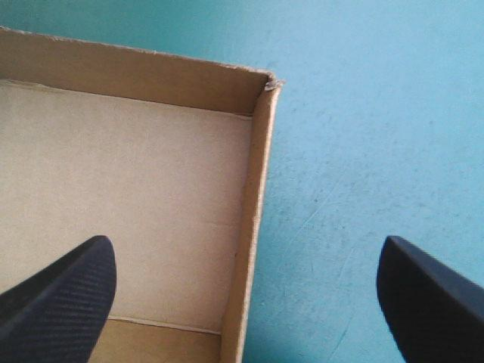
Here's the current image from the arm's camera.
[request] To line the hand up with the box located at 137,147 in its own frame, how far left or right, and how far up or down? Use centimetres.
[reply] You'd move 8.8 centimetres left and 2.3 centimetres down.
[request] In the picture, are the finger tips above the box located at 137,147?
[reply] No.
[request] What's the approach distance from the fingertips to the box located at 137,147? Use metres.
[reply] The box located at 137,147 is 0.191 metres ahead.
